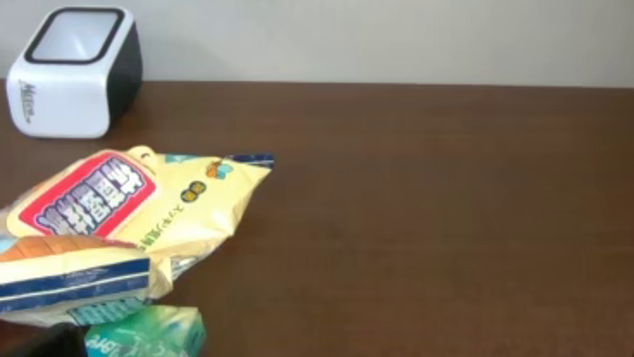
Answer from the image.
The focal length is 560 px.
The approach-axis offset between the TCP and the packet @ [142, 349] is 0.13 metres.
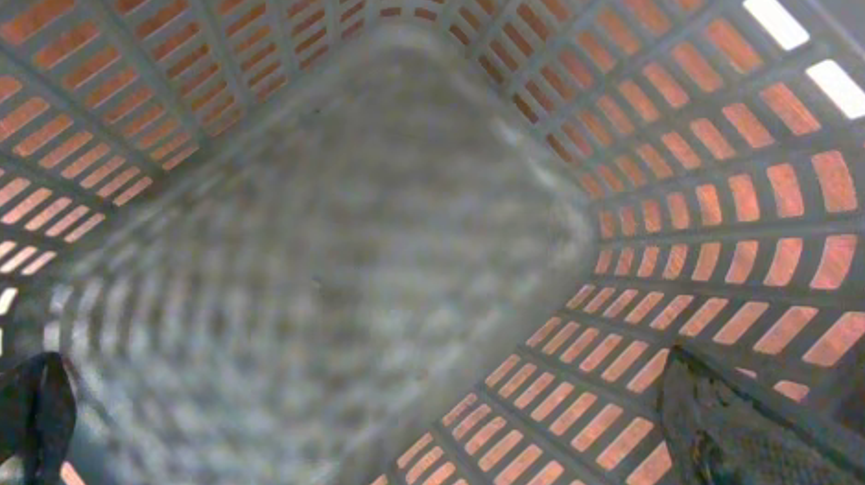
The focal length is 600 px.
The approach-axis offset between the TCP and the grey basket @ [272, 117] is 0.32 metres.
